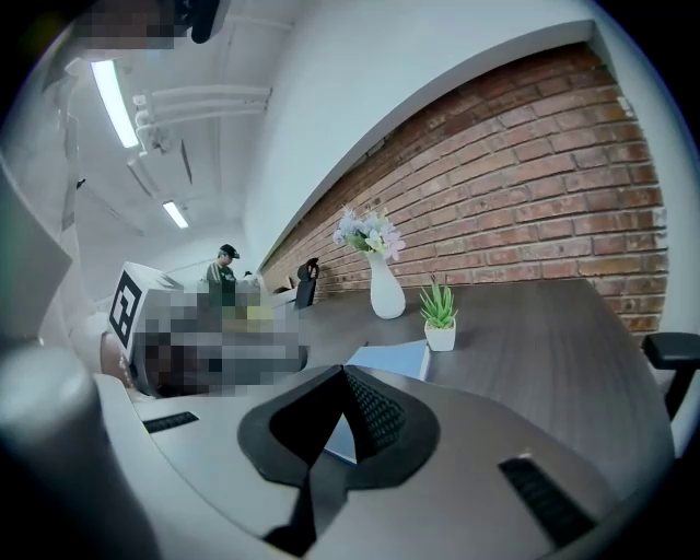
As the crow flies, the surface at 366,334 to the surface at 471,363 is 26 cm.
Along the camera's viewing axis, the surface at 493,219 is 41 cm out.
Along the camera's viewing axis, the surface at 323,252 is 131 cm out.
